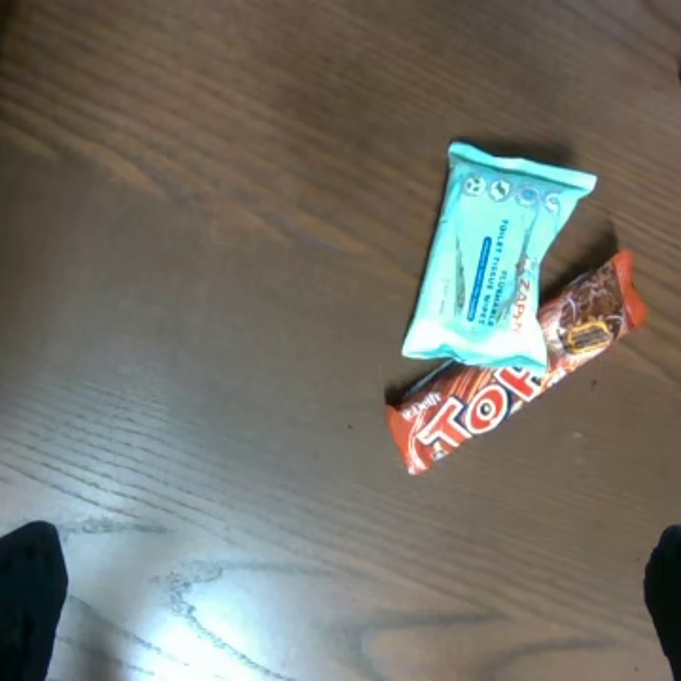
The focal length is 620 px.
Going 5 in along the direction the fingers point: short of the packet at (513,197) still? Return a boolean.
True

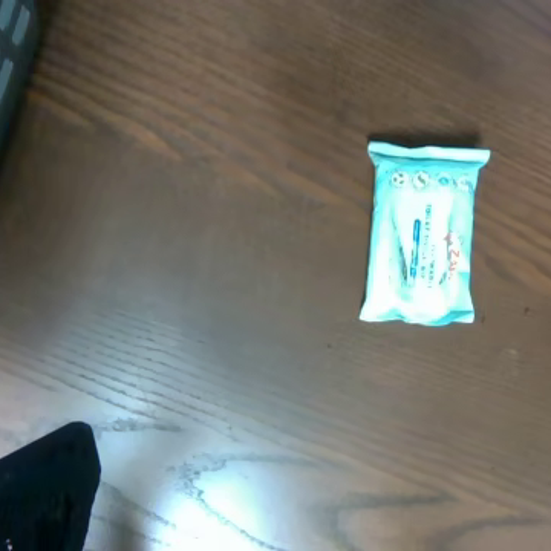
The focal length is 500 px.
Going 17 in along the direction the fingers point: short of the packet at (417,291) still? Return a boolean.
False

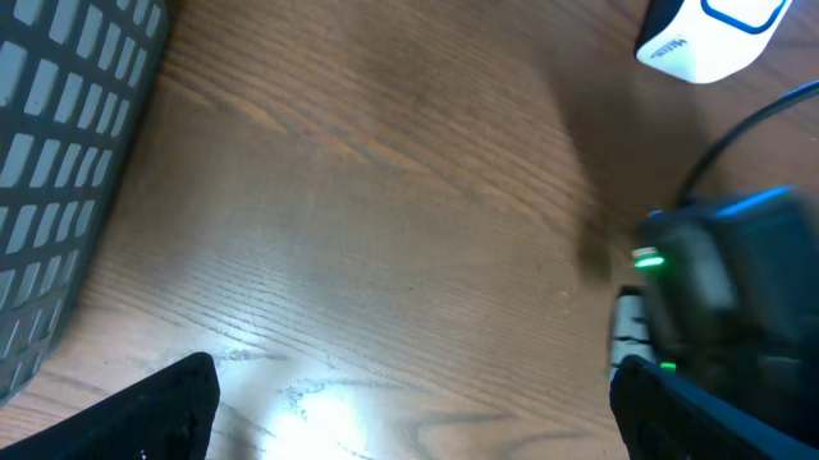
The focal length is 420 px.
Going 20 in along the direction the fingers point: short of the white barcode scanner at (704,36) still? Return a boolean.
False

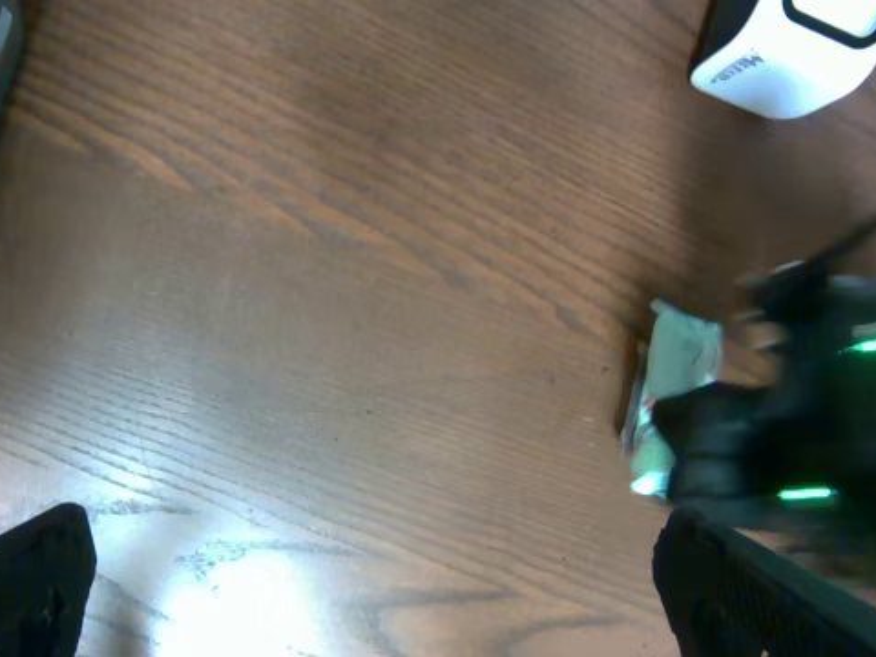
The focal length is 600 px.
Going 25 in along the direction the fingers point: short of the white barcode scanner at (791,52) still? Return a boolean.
False

